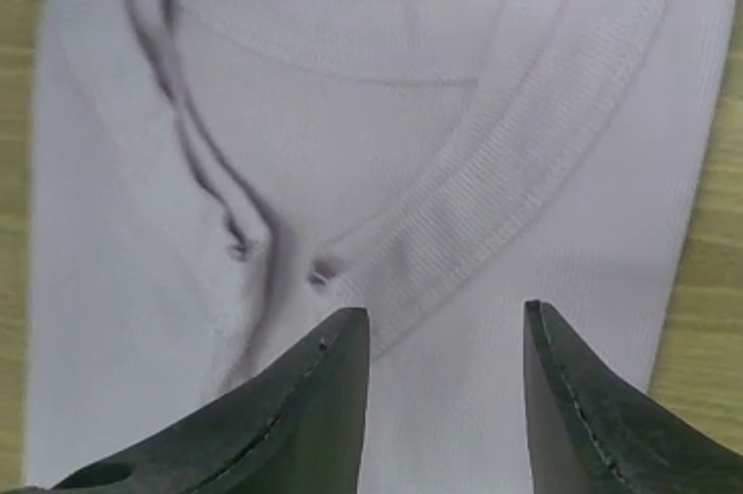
1. How far is the ribbed pink fabric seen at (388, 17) from where the fingertips are?
4.5 inches
2. gripper pushed 1.5 inches where it points... still short of the neckline seen at (542, 99)?
yep
3. By how much, and which way, is the neckline seen at (542, 99) off to the side of the gripper?
1.0 inches right
